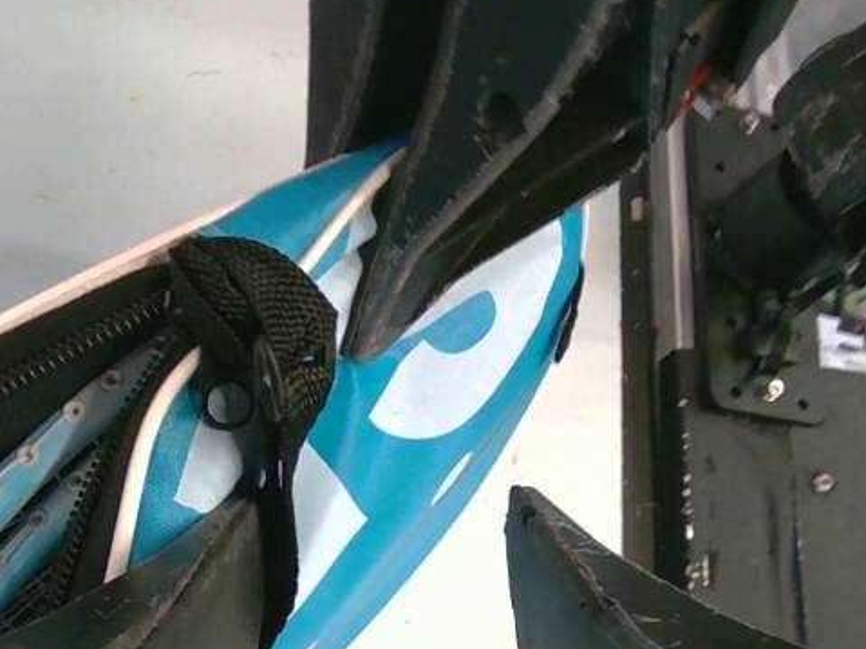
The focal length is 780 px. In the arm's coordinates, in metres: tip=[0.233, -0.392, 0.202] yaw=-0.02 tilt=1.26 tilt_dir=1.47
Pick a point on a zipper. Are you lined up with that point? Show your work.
Zipper: pixel (143, 311)
Spot straight below the gripper: (338, 557)
Offset right in the picture ≈ -0.045 m
Offset up in the picture ≈ 0.023 m
Picture right, in the arm's axes = (cos(yaw), sin(yaw)) = (cos(-0.02), sin(-0.02)) = (1.000, -0.020)
Picture up, in the arm's axes = (-sin(yaw), cos(yaw)) = (0.020, 1.000)
Move = offset right * picture right + offset up * picture up = -0.045 * (1.000, -0.020) + 0.023 * (0.020, 1.000) = (-0.045, 0.024) m
Target = tip + move = (0.233, -0.392) + (-0.045, 0.024) = (0.188, -0.368) m
Length of the move = sqrt((-0.045)^2 + 0.024^2) = 0.051 m
Lined up (within 0.02 m)? 0.051 >= 0.02, so no
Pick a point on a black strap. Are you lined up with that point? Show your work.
Black strap: pixel (254, 311)
Spot straight below the gripper: (338, 557)
Offset right in the picture ≈ -0.027 m
Offset up in the picture ≈ 0.022 m
Picture right, in the arm's axes = (cos(yaw), sin(yaw)) = (cos(-0.02), sin(-0.02)) = (1.000, -0.020)
Picture up, in the arm's axes = (-sin(yaw), cos(yaw)) = (0.020, 1.000)
Move = offset right * picture right + offset up * picture up = -0.027 * (1.000, -0.020) + 0.022 * (0.020, 1.000) = (-0.027, 0.023) m
Target = tip + move = (0.233, -0.392) + (-0.027, 0.023) = (0.206, -0.369) m
Length of the move = sqrt((-0.027)^2 + 0.023^2) = 0.035 m
Lined up (within 0.02 m)? 0.035 >= 0.02, so no
